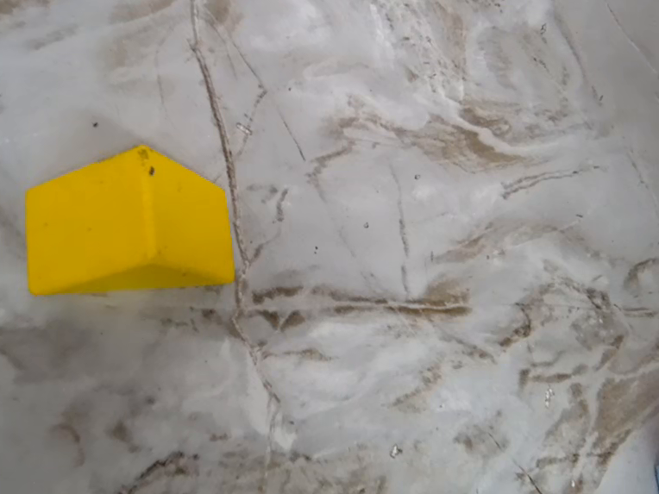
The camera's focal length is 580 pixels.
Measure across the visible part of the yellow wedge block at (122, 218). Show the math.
Actual span ≈ 5.6 cm
Endpoints: (26, 225), (228, 212)
Apparent span = √((228 - 26)² + (225 - 212)²) = 202 px
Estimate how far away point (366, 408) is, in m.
0.182
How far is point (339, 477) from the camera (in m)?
0.174
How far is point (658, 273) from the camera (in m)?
0.239
